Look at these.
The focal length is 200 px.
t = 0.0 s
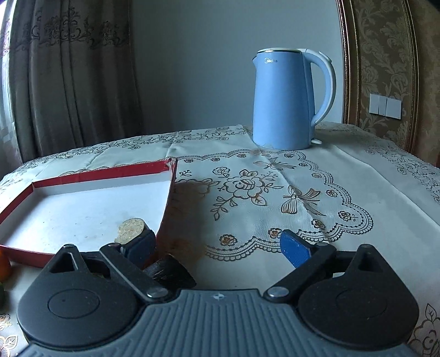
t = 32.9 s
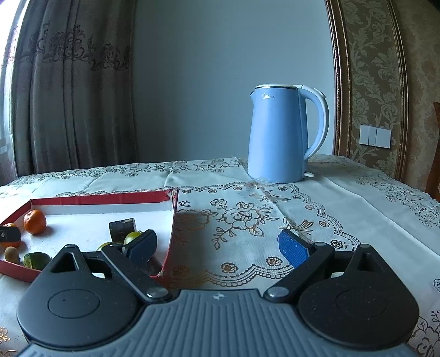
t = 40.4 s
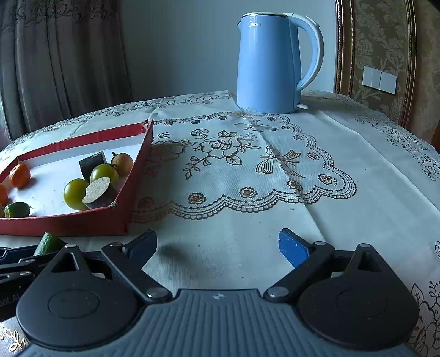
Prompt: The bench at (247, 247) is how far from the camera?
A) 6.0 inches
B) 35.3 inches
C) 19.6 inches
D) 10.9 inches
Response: A

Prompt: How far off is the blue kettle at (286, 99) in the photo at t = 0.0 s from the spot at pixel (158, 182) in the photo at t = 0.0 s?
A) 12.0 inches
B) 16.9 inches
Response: A

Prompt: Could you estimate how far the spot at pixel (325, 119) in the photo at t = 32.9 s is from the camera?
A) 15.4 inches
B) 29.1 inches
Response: A

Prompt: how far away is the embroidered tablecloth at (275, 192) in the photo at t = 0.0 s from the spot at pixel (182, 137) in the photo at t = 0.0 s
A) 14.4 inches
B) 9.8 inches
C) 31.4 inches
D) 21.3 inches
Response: A

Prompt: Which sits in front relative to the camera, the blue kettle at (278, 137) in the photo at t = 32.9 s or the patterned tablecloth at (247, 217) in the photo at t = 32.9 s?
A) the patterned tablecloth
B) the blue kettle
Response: A

